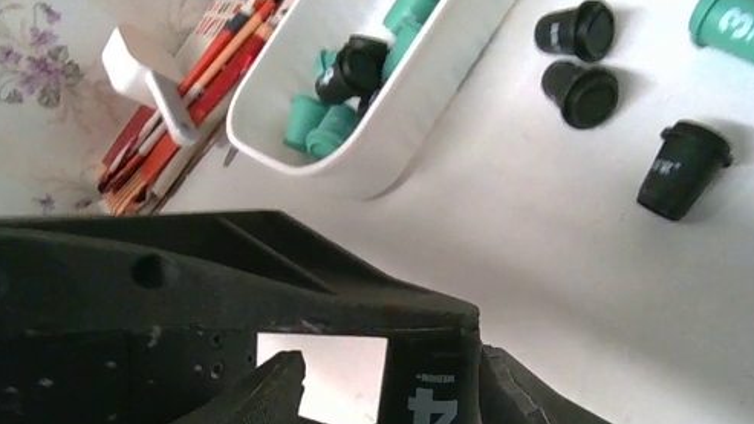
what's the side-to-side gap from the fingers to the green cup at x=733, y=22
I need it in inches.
right by 7.1 in
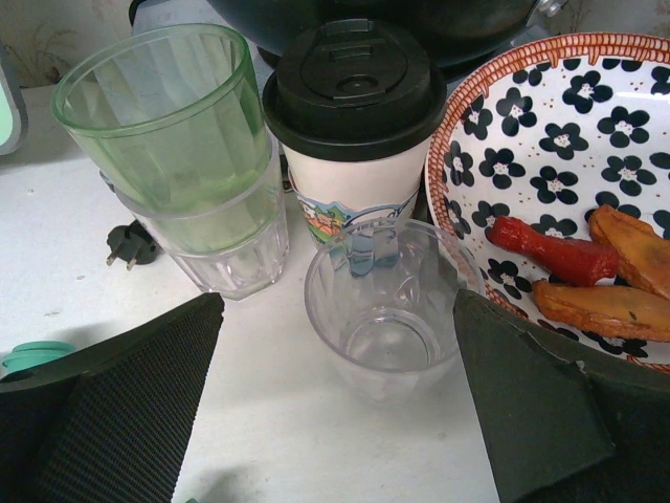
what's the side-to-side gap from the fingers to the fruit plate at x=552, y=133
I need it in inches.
right by 5.5 in
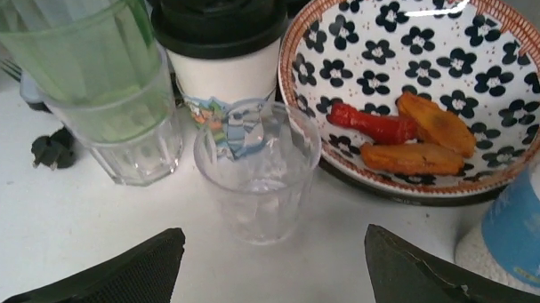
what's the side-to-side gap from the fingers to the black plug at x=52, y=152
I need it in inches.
left by 6.8 in
